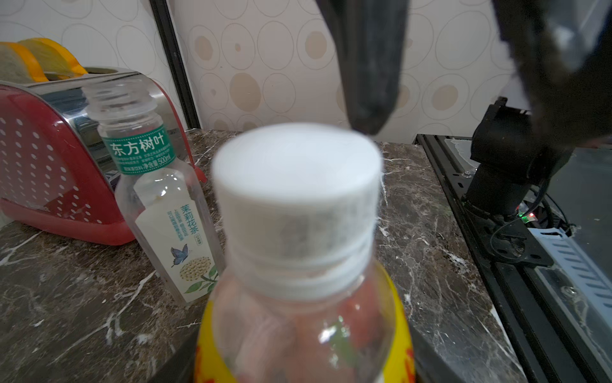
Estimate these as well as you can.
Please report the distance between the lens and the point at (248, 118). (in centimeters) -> 70.8
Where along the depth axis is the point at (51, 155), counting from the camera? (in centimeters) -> 23.4
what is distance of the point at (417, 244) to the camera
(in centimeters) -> 29.8
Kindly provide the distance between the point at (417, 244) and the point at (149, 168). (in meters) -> 0.319
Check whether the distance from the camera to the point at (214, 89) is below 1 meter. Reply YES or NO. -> YES.
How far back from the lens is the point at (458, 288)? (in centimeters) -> 24.7
